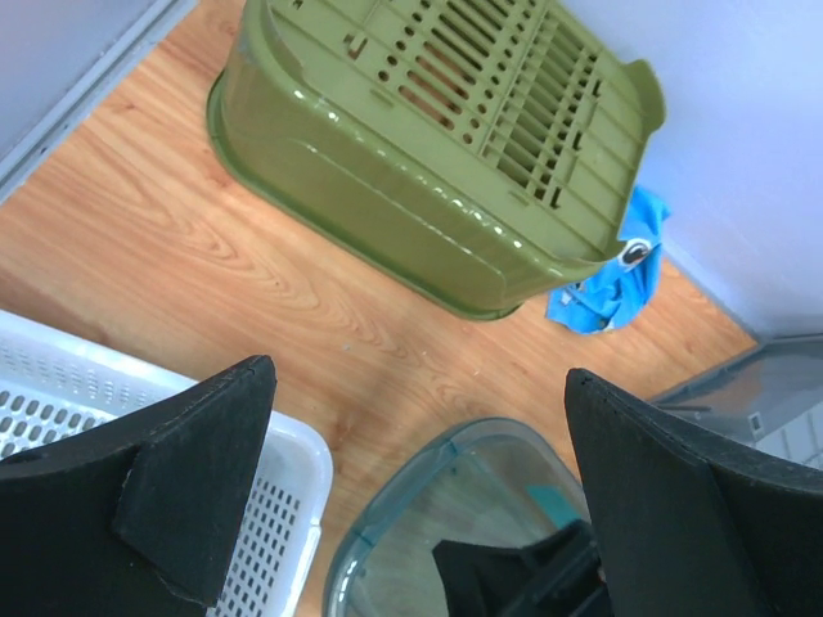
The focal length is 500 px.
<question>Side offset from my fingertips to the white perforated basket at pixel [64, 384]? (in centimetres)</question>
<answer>25.2 left</answer>
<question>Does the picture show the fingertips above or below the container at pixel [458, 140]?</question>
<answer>below</answer>
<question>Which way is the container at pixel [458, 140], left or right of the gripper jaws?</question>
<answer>right</answer>
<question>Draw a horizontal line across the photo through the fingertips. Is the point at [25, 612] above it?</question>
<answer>no</answer>
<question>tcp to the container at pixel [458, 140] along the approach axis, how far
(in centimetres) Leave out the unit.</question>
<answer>26.4</answer>
